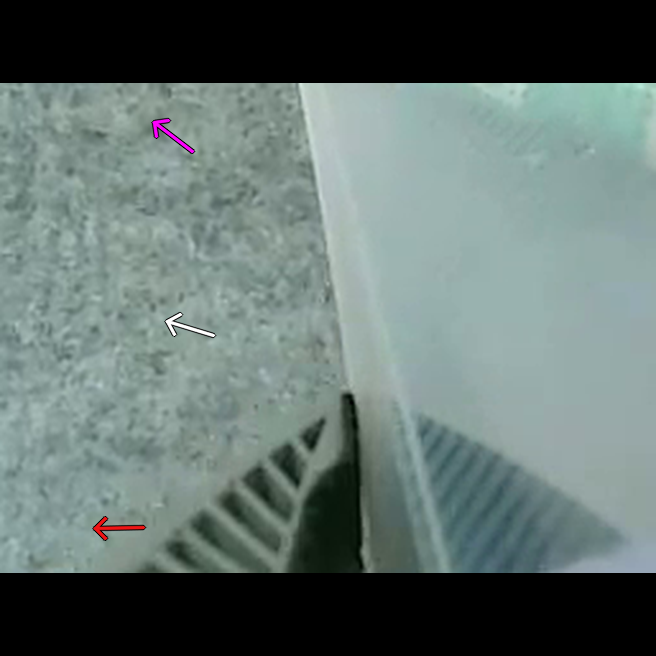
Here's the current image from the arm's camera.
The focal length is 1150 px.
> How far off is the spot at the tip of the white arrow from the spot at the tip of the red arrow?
4.7 centimetres.
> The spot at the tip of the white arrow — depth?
25.6 centimetres.
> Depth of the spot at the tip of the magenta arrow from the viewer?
25.2 centimetres.
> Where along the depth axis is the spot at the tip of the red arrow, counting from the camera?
26.2 centimetres.
